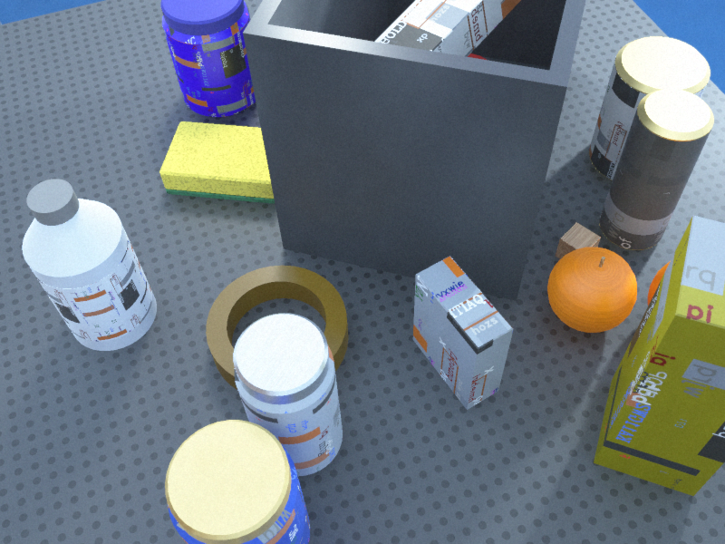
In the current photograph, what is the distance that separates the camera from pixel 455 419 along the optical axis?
557 mm

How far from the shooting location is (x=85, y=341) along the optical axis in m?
0.593

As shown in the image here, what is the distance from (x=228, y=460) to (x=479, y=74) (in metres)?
0.264

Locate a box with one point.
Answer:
[674, 374]

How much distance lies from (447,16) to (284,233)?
21.6 cm

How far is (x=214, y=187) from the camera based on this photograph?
676 millimetres

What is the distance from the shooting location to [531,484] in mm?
527

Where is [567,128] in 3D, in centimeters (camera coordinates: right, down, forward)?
(19.5, -13.7, 72.9)

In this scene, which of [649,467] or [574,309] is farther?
[574,309]

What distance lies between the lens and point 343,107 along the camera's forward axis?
19.75 inches

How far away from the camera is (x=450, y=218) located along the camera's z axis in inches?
21.98

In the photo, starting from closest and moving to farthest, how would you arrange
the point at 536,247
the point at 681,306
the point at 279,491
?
the point at 681,306 → the point at 279,491 → the point at 536,247

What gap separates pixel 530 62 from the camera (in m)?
0.778

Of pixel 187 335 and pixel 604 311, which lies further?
pixel 187 335

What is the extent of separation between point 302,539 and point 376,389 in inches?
5.23

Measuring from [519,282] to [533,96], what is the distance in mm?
184

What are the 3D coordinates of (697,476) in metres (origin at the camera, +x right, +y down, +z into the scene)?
(0.217, 0.132, 0.495)

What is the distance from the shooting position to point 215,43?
26.63 inches
